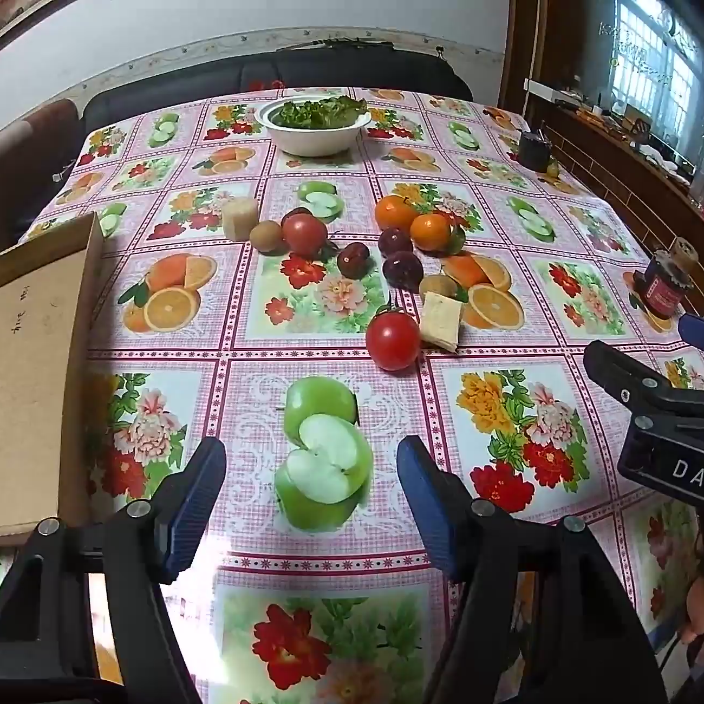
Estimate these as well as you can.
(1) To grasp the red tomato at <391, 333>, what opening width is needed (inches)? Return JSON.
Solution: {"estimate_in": 1.2}
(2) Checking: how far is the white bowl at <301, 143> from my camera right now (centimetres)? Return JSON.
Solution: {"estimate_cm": 33.4}
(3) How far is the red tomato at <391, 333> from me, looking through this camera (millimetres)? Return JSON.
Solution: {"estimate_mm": 177}
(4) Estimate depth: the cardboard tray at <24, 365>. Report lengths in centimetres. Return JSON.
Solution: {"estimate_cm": 19.4}
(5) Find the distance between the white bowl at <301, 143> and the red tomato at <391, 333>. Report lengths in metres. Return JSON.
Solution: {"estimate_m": 0.289}
